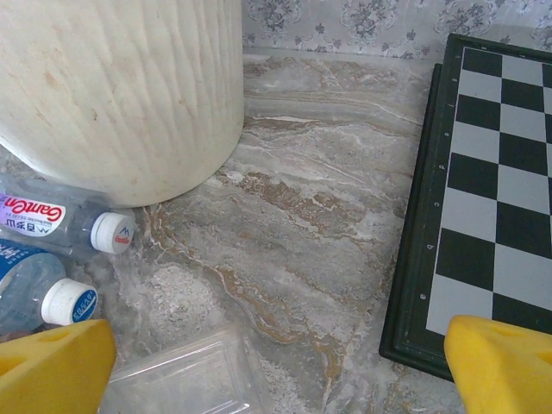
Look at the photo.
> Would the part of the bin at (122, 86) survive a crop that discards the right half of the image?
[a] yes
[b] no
[a]
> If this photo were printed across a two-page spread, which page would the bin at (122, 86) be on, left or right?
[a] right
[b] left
[b]
